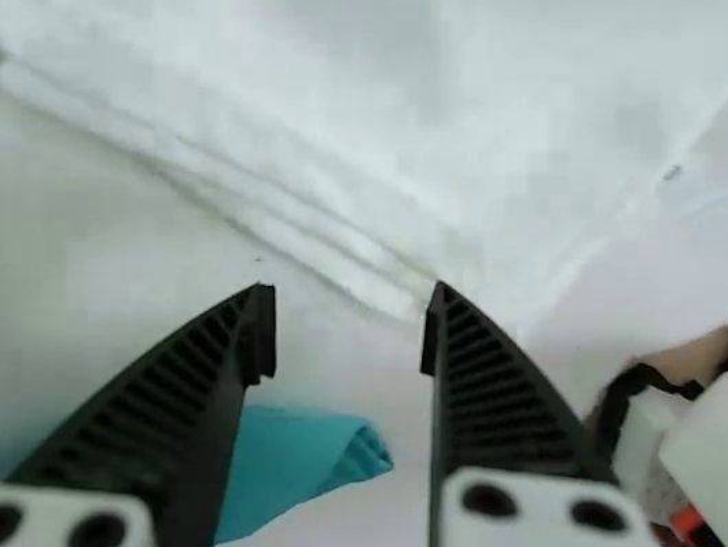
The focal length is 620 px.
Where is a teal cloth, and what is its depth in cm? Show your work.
Position in the image: (296, 459)
Edges: (260, 405), (305, 502)
Size in pixels = √((305 - 260)² + (502 - 405)²) = 107 px
Physical size ≈ 3.8 cm
Distance = focal length · physical size / size in pixels = 620 · 3.8 / 107 = 22.0 cm
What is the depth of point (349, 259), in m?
0.184
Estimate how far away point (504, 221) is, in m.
0.186
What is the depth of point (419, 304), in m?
0.196
